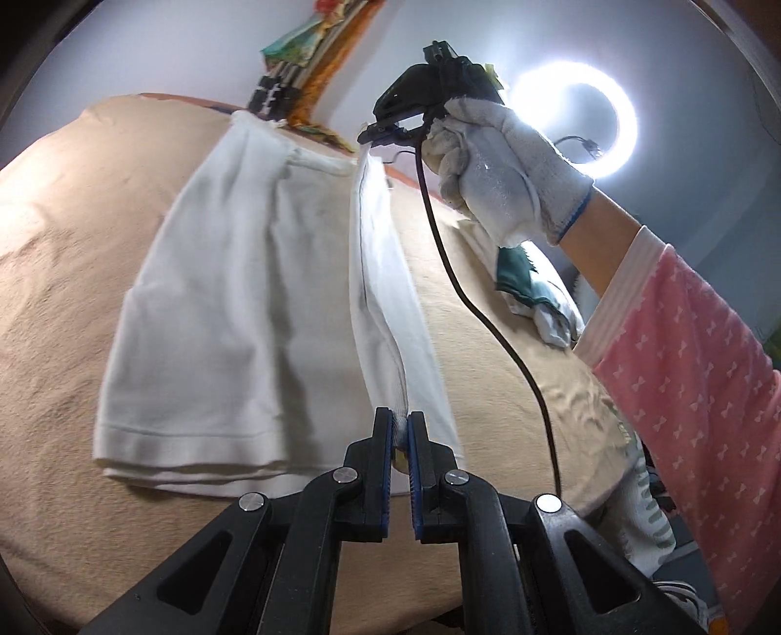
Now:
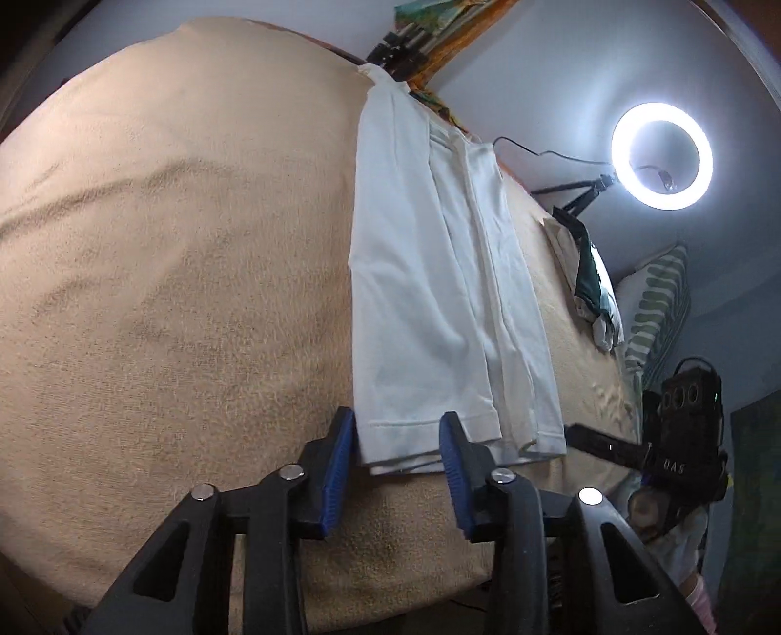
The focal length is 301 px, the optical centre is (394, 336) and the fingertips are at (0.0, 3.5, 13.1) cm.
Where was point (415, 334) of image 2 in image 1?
[188, 346]
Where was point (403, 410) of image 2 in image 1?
[142, 418]
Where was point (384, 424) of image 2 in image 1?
[108, 426]
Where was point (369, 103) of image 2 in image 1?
[218, 146]
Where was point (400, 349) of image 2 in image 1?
[158, 361]
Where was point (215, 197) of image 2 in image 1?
[54, 257]
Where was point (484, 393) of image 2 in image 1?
[267, 405]
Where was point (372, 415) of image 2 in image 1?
[101, 417]
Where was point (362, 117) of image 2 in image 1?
[205, 160]
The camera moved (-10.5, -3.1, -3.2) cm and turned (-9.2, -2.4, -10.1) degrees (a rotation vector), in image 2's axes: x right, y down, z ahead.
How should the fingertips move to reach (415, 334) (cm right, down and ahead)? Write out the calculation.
Match in image 1: (188, 346)
Lens distortion: too large to triangulate
Depth by eye ≈ 15.1 cm
Right of the camera = (x − centre x) × depth / focal length = (415 − 394) × 15.1 / 301 = 1.1 cm
Down from the camera = (y − centre y) × depth / focal length = (334 − 336) × 15.1 / 301 = -0.1 cm
From the fingertips = (right, down, depth) − fingertips = (1.1, -0.1, 15.1) − (0.0, 3.5, 13.1) = (1.1, -3.6, 2.0) cm
Between the fingers? no
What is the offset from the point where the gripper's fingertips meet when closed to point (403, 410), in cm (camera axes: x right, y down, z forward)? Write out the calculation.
Match in image 1: (142, 418)
Lens distortion: too large to triangulate
Depth by eye ≈ 13.0 cm
Right of the camera = (x − centre x) × depth / focal length = (403 − 394) × 13.0 / 301 = 0.4 cm
Down from the camera = (y − centre y) × depth / focal length = (410 − 336) × 13.0 / 301 = 3.2 cm
From the fingertips = (right, down, depth) − fingertips = (0.4, 3.2, 13.0) − (0.0, 3.5, 13.1) = (0.4, -0.3, -0.1) cm
Between the fingers? yes
